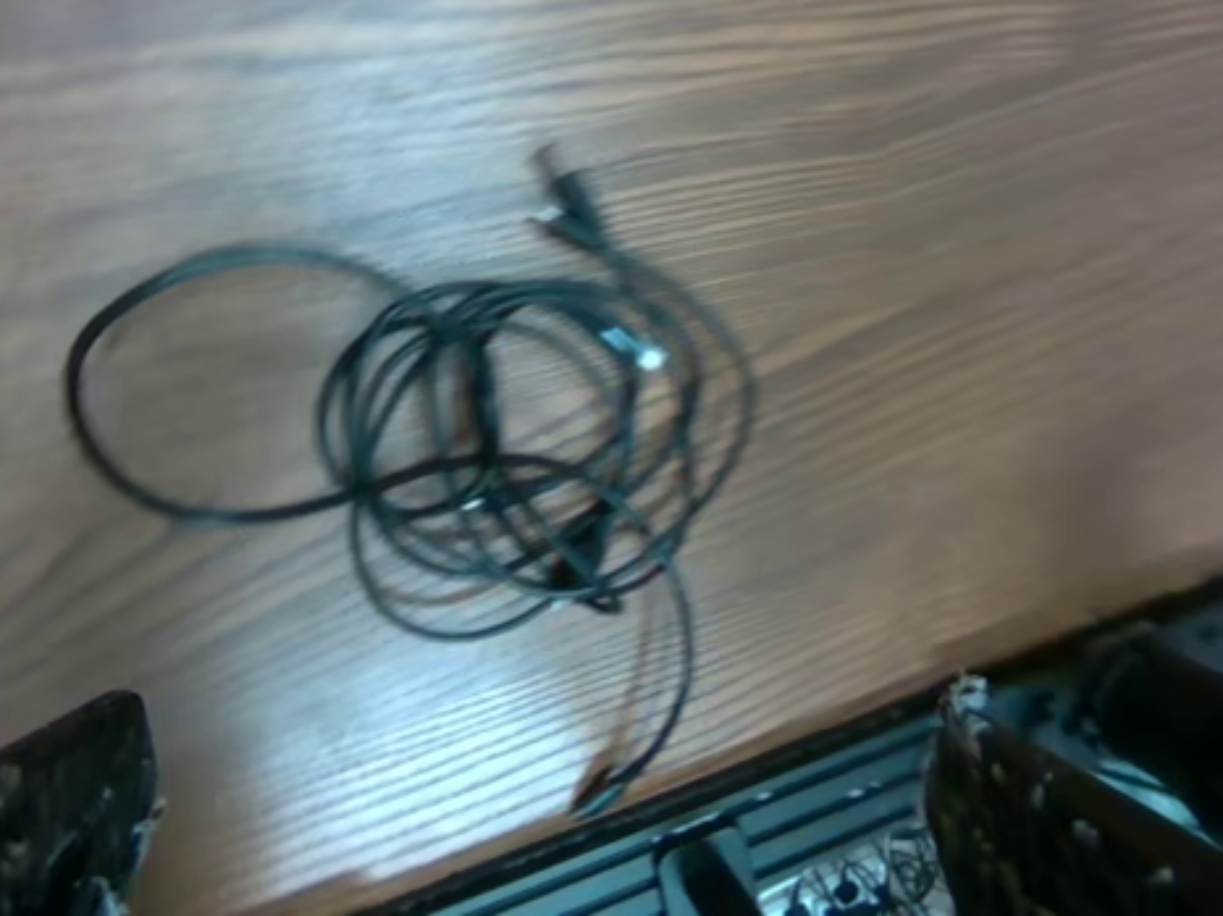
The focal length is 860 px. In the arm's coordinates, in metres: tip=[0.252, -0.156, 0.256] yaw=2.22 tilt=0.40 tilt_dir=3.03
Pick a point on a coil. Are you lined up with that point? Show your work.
Coil: at (497, 458)
Spot straight below the gripper: (366, 422)
Gap right in the image ≈ 0.054 m
Gap up in the image ≈ -0.017 m
Image right, in the arm's axes = (cos(yaw), sin(yaw)) = (cos(2.22), sin(2.22)) = (-0.605, 0.797)
Image up, in the arm's axes = (-sin(yaw), cos(yaw)) = (-0.797, -0.605)
Move = gap right * image right + gap up * image up = 0.054 * (-0.605, 0.797) + (-0.017) * (-0.797, -0.605) = (-0.019, 0.053) m
Target = tip + move = (0.252, -0.156) + (-0.019, 0.053) = (0.233, -0.103) m
Distance to move = sqrt((-0.019)^2 + 0.053^2) = 0.056 m
Lined up (within 0.02 m)? 0.056 >= 0.02, so no
